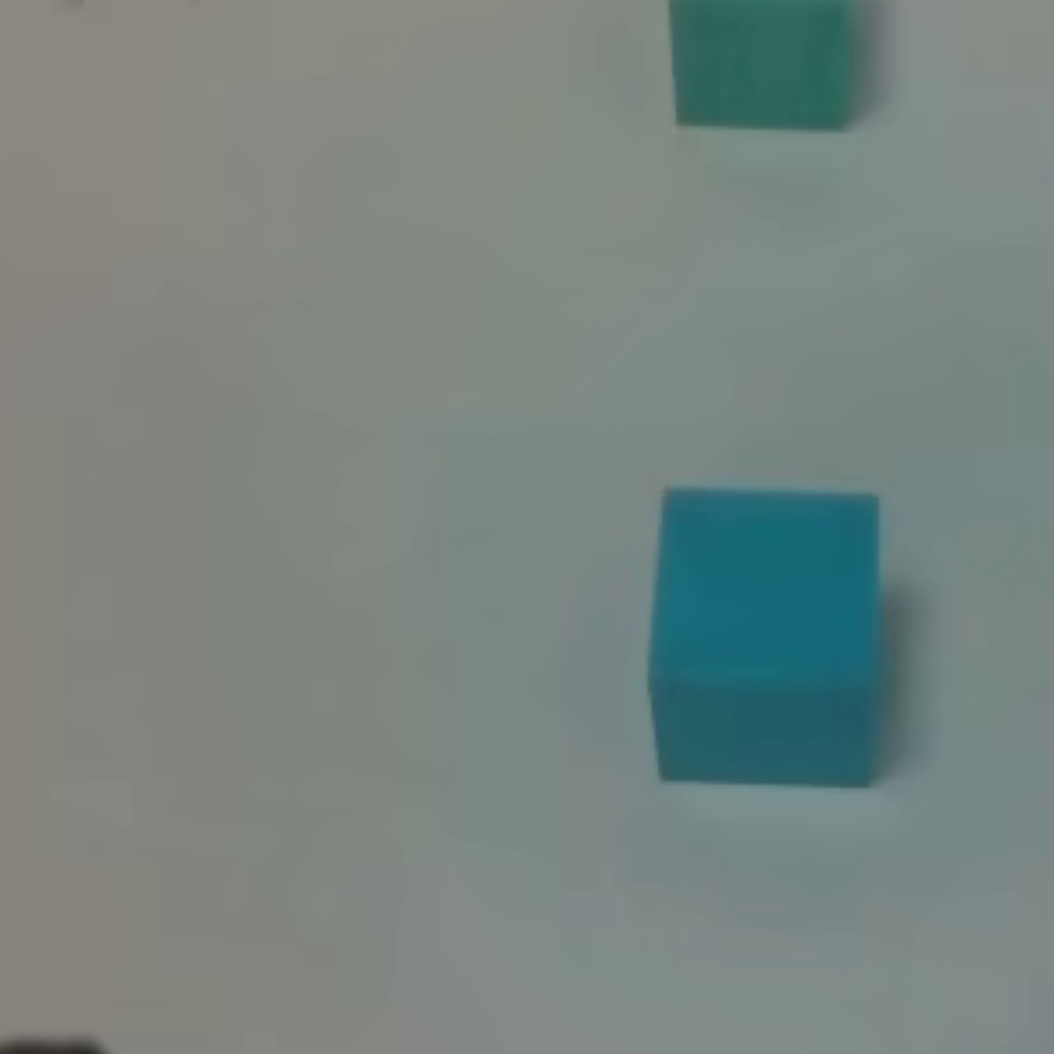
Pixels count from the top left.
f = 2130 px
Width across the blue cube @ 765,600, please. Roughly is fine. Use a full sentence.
The breadth of the blue cube @ 765,600 is about 4 centimeters.
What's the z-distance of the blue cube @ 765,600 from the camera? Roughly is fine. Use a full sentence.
From the viewpoint of this photo, the blue cube @ 765,600 is 38 centimeters away.
